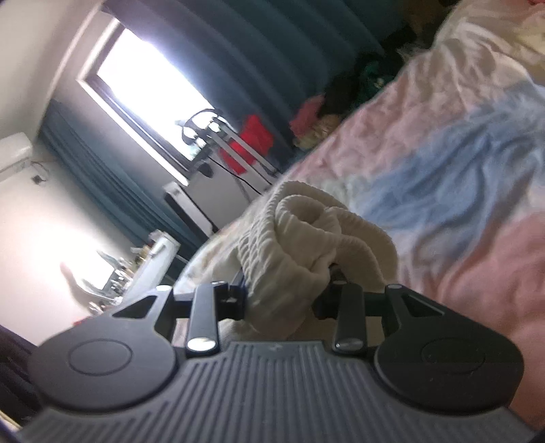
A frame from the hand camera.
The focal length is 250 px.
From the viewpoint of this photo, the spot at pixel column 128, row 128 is 1.735 m away.
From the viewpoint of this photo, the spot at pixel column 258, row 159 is 1.336 m away.
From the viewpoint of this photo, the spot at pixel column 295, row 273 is 0.093 m away.
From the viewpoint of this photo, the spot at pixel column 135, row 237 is 2.017 m away.
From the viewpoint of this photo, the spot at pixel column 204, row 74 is 1.447 m away.
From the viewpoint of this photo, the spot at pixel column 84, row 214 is 1.766 m away.
